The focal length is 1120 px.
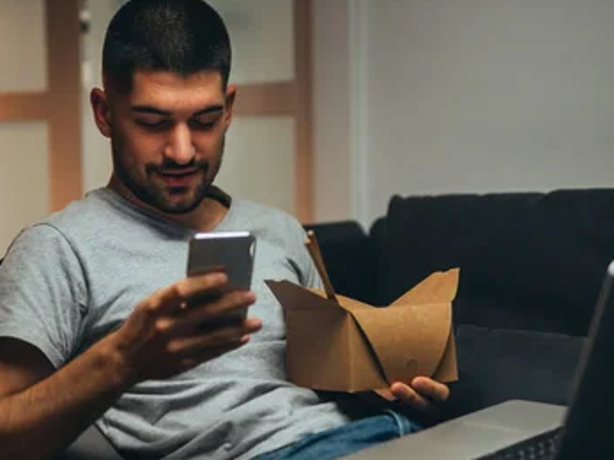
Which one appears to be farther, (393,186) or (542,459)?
(393,186)

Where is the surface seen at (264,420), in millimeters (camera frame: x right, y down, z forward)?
(-53, 238, 1395)

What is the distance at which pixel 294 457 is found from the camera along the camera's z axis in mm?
1313

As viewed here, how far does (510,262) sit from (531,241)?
0.16 feet

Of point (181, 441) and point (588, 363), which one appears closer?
point (588, 363)

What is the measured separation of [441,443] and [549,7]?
123cm

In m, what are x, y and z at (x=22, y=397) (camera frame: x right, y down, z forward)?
(-0.31, 0.18, 1.22)

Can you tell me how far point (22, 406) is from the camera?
47.7 inches

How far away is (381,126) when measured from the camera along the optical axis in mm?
2516

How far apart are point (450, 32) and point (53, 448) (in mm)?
1452

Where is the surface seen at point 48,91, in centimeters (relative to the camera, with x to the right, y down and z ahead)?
(-70, -38, 302)

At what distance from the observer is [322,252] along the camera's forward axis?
2027 mm

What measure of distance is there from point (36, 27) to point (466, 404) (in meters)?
1.95

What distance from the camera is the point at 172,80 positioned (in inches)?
59.4

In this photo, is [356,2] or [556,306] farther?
[356,2]

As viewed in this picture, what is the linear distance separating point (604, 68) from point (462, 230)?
501 millimetres

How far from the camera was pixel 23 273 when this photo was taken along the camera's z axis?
4.46ft

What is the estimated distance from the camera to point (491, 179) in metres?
2.35

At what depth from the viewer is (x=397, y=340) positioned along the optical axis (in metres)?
1.47

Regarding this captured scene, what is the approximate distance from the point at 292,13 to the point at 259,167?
392 millimetres

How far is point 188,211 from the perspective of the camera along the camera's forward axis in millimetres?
1547

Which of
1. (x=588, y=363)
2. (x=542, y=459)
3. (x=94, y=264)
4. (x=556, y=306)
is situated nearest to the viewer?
(x=588, y=363)

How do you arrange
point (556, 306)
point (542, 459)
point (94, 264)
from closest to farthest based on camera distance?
1. point (542, 459)
2. point (94, 264)
3. point (556, 306)
